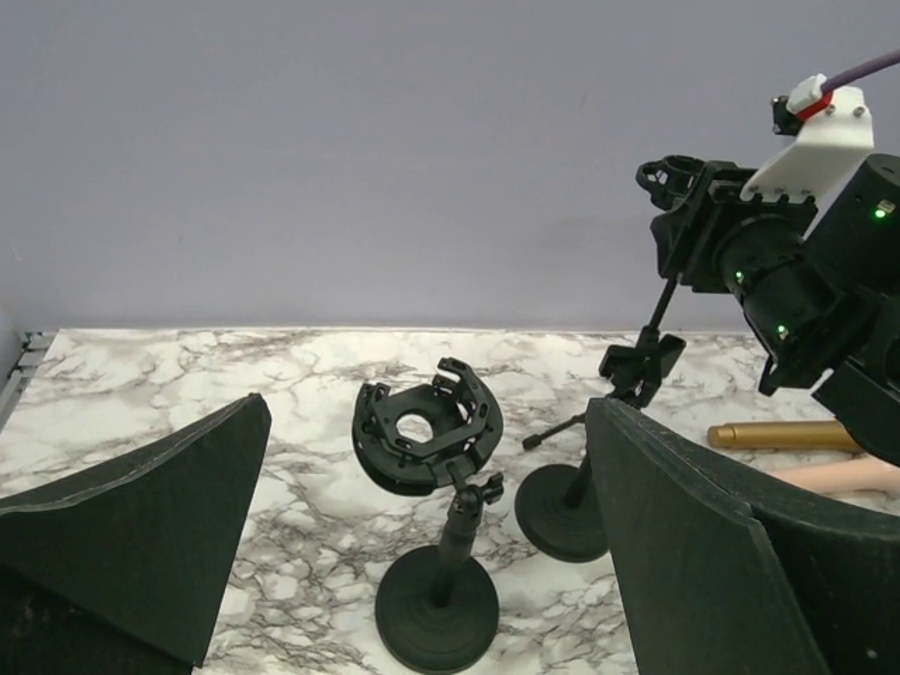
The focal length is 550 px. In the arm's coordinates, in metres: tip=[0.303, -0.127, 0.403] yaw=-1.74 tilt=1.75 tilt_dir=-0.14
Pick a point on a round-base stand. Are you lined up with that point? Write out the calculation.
Round-base stand: pixel (436, 640)
Where the gripper would land if it went straight down: below the picture
Gap right in the picture: about 0.051 m
Gap up in the picture: about 0.089 m
Picture right, in the arm's axes = (cos(yaw), sin(yaw)) = (cos(-1.74), sin(-1.74)) = (-0.168, -0.986)
Picture up, in the arm's axes = (-sin(yaw), cos(yaw)) = (0.986, -0.168)
Move = gap right * picture right + gap up * picture up = 0.051 * (-0.168, -0.986) + 0.089 * (0.986, -0.168) = (0.079, -0.065) m
Target = tip + move = (0.303, -0.127) + (0.079, -0.065) = (0.382, -0.192) m
Length of the move = sqrt(0.079^2 + (-0.065)^2) = 0.102 m
Lined up (within 0.02 m)? 0.102 >= 0.02, so no
